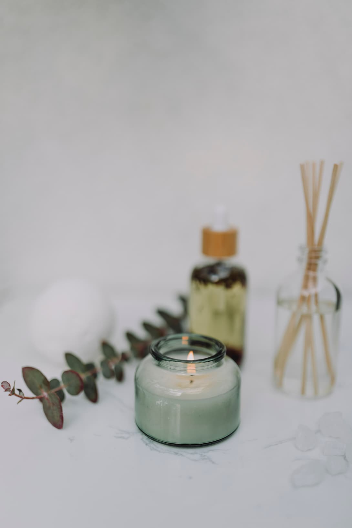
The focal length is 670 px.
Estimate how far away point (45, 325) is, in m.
0.543
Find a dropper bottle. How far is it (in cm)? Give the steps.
Position in the image: (219, 287)
Opposite edges: (217, 207), (238, 364)
Size in the image = sqrt((238 - 217)^2 + (364 - 207)^2) = 158 px
True size ≈ 13.1 cm
Distance = focal length * true size / size in the image = 670 * 13.1 / 158 = 55.6 cm
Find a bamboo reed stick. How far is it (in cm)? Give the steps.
Position in the image: (306, 279)
Opposite edges: (302, 393), (322, 160)
Size in the image = sqrt((322 - 302)^2 + (393 - 160)^2) = 234 px
True size ≈ 17.8 cm
Distance = focal length * true size / size in the image = 670 * 17.8 / 234 = 51.0 cm
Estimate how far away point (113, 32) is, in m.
0.651
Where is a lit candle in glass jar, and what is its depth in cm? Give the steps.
Position in the image: (187, 390)
Opposite edges: (183, 334), (191, 444)
Size in the image = sqrt((191 - 183)^2 + (444 - 334)^2) = 110 px
True size ≈ 7.5 cm
Distance = focal length * true size / size in the image = 670 * 7.5 / 110 = 45.7 cm
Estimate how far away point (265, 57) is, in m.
0.649
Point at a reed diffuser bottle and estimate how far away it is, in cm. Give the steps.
Position in the image: (308, 305)
Opposite edges: (302, 396), (321, 163)
Size in the image = sqrt((321 - 302)^2 + (396 - 163)^2) = 234 px
True size ≈ 18.0 cm
Distance = focal length * true size / size in the image = 670 * 18.0 / 234 = 51.5 cm
